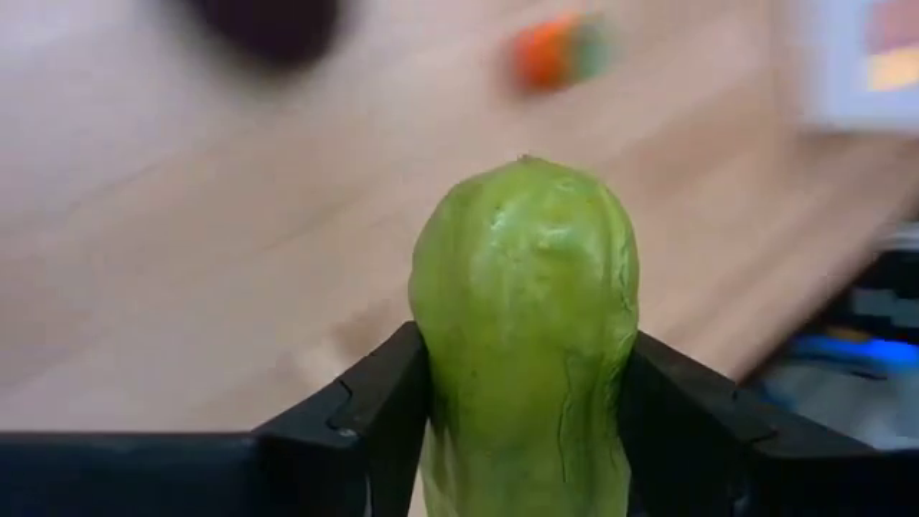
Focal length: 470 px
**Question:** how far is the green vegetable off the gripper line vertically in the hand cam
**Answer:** Up: 0.6 inches.

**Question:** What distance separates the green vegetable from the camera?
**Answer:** 3.3 inches.

